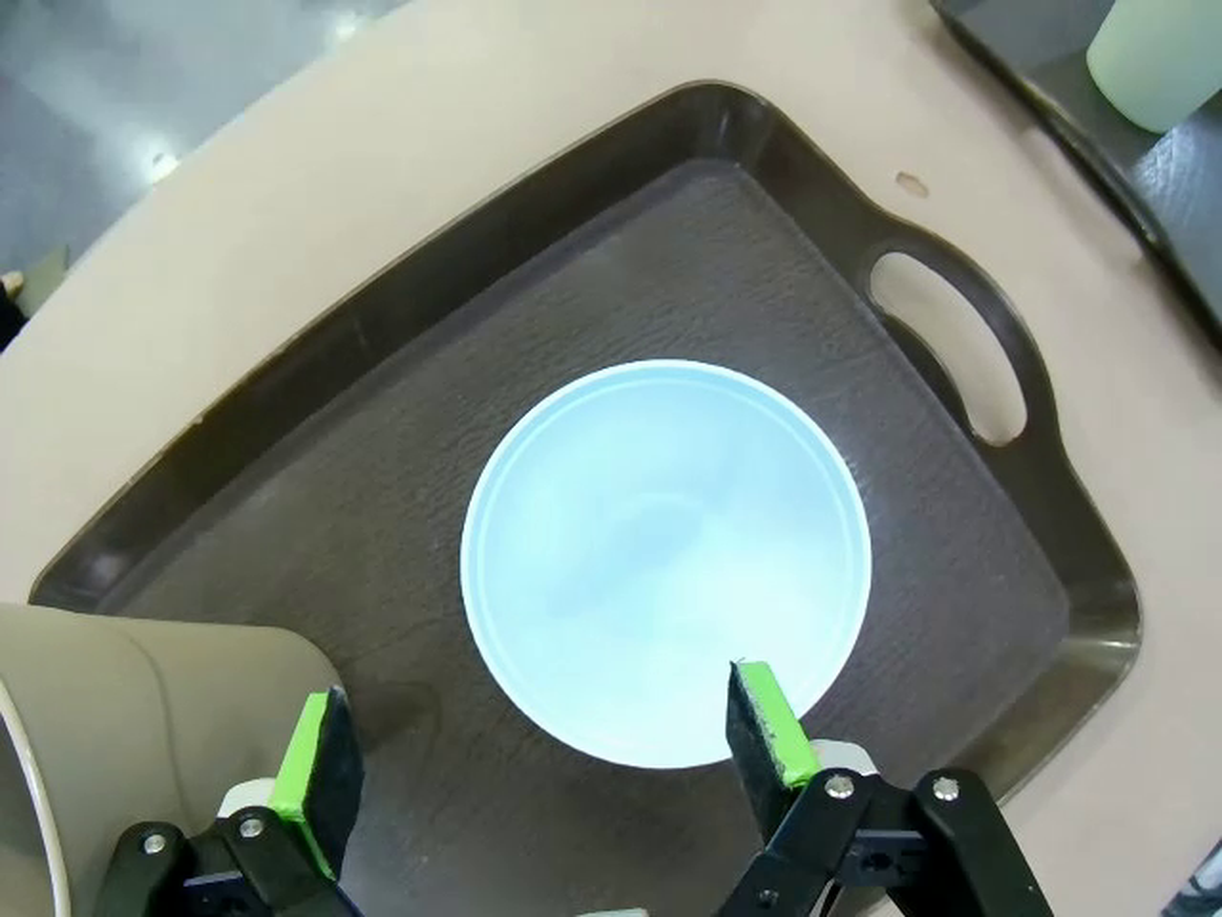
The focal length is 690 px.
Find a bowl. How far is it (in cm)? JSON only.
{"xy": [667, 558], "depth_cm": 19.7}
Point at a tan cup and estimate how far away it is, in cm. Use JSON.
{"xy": [134, 726], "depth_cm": 11.6}
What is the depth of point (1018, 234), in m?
0.258
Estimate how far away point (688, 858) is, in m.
0.224
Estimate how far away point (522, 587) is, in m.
0.192
